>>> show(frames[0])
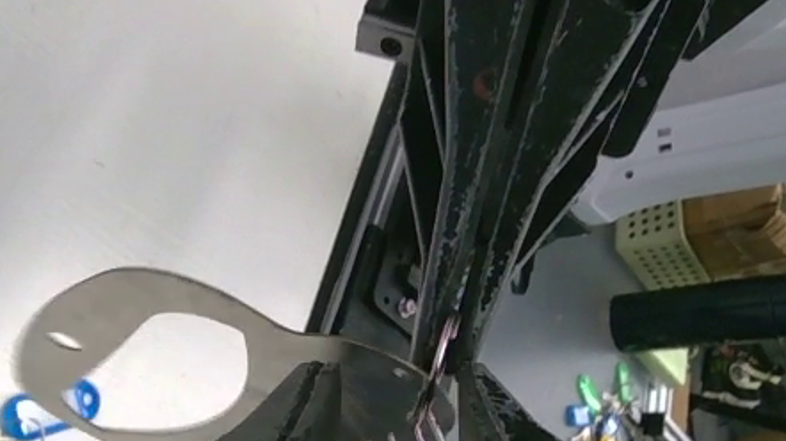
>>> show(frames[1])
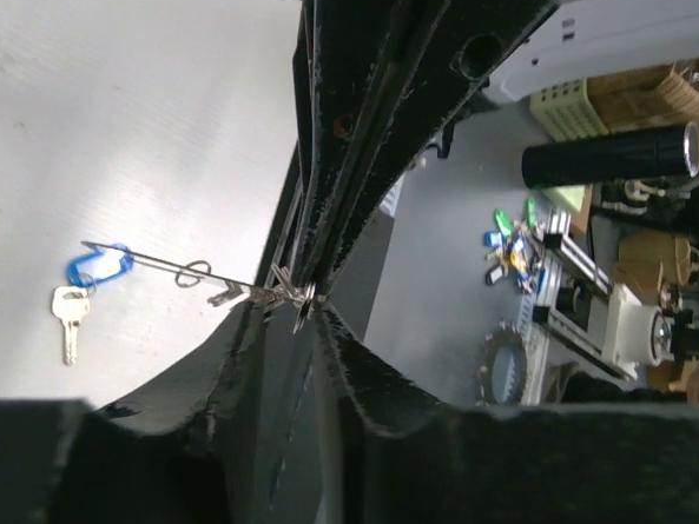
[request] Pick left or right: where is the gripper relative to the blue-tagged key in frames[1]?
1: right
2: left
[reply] 1
